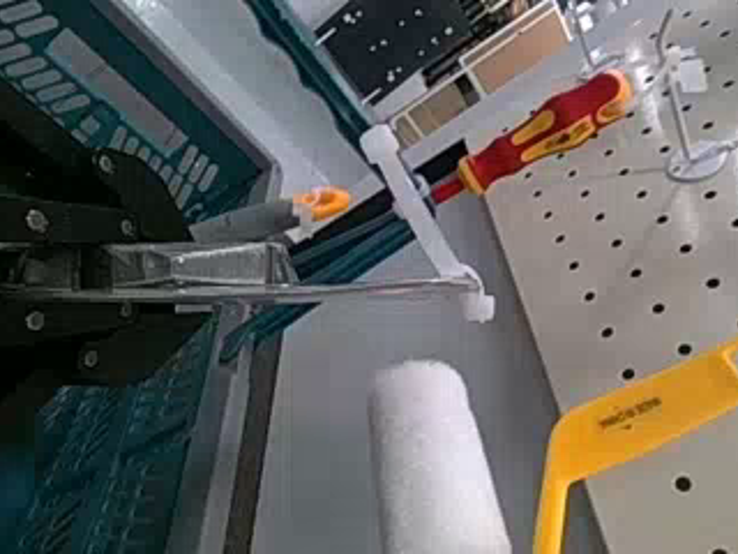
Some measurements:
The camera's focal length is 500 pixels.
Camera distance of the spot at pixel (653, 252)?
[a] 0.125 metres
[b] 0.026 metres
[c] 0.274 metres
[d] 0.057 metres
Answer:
[c]
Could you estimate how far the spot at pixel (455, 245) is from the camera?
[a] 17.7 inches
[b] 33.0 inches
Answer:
[a]
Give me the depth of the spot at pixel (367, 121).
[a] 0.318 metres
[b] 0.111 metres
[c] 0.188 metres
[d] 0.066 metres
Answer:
[c]
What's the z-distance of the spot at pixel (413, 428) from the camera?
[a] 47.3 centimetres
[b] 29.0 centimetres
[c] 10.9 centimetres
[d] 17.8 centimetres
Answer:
[d]
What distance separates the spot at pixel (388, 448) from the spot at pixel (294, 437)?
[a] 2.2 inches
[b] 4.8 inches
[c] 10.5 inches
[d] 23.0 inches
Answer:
[c]
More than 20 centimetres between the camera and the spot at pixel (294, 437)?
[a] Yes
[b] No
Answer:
[a]
